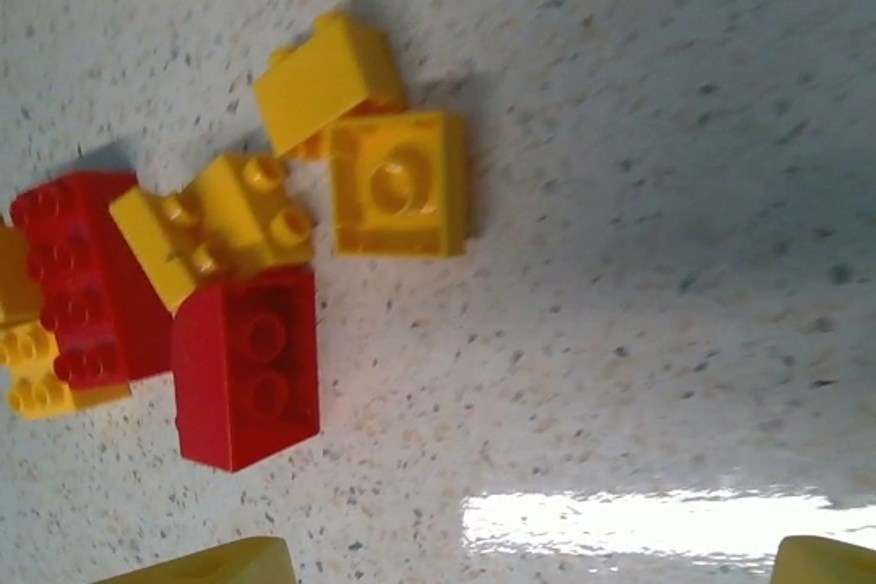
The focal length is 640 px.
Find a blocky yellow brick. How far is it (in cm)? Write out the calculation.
Location: (398, 164)
Opposite edges: (391, 115), (401, 255)
Apparent span = √((401 − 391)² + (255 − 115)²) = 140 px
True span ≈ 3.1 cm
Distance from the camera = focal length × true span ÷ apparent span = 640 × 3.1 ÷ 140 = 14.2 cm
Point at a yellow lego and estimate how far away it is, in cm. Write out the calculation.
Location: (322, 81)
Opposite edges: (262, 114), (390, 47)
Apparent span = √((390 − 262)² + (114 − 47)²) = 144 px
True span ≈ 3.5 cm
Distance from the camera = focal length × true span ÷ apparent span = 640 × 3.5 ÷ 144 = 15.6 cm
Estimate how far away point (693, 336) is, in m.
0.14
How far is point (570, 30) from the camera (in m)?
0.13
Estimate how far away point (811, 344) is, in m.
0.12
